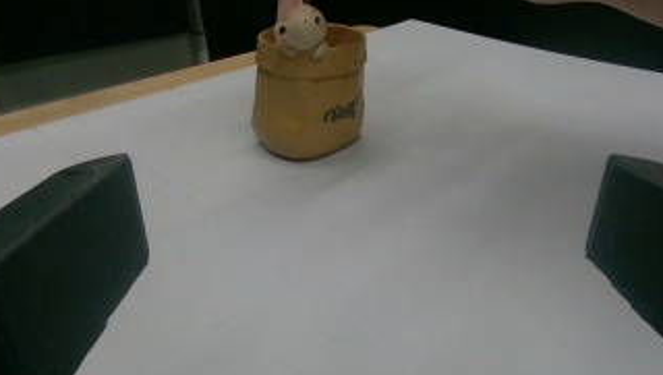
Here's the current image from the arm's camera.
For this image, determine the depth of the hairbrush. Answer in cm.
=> I'd need a view that shows the hairbrush, and this one doesn't.
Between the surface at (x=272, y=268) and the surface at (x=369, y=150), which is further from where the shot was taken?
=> The surface at (x=369, y=150) is the farther one.
